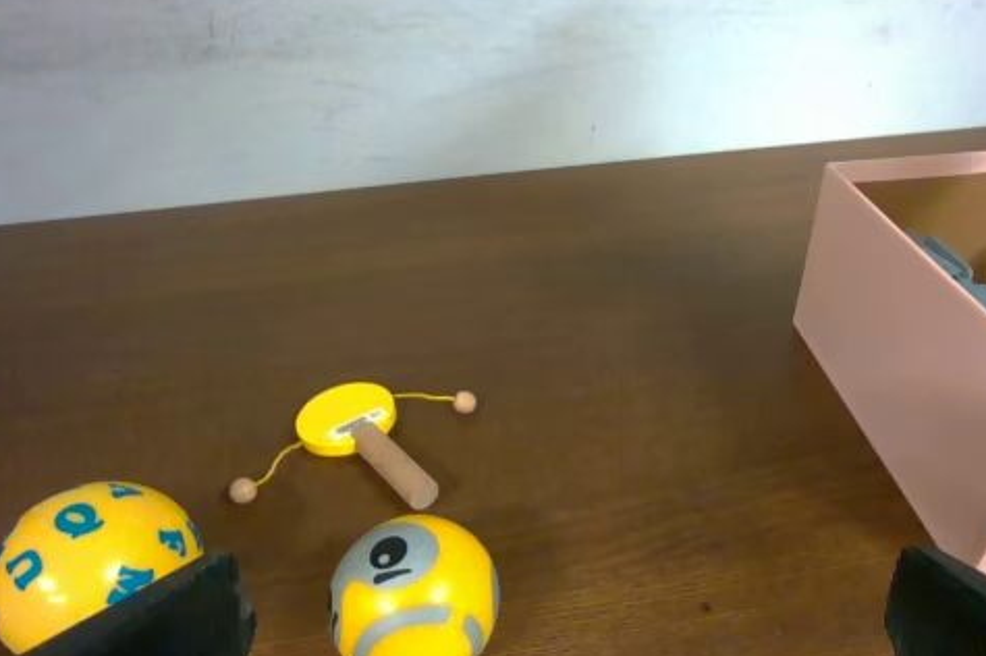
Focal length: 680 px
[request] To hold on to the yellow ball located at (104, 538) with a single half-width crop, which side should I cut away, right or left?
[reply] right
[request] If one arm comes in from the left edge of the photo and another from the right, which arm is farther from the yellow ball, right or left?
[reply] right
